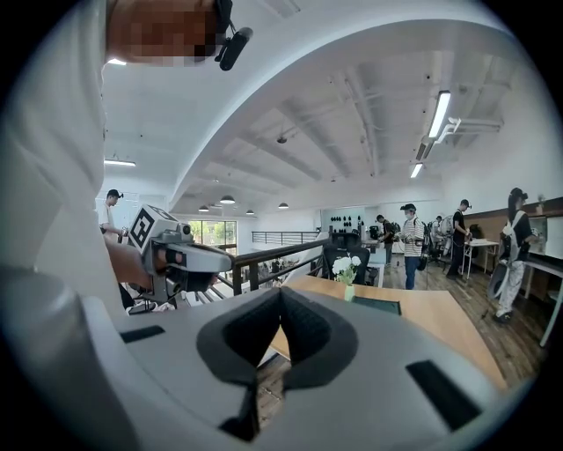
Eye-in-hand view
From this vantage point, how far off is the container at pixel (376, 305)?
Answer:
Around 0.51 metres.
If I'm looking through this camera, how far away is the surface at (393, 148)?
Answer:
Around 2.92 metres.
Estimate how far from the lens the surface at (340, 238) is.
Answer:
Around 1.24 metres.
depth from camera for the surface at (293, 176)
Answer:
Around 5.78 metres.
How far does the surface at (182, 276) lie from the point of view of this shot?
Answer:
Around 0.20 metres.
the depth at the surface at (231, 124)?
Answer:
Around 1.00 metres.
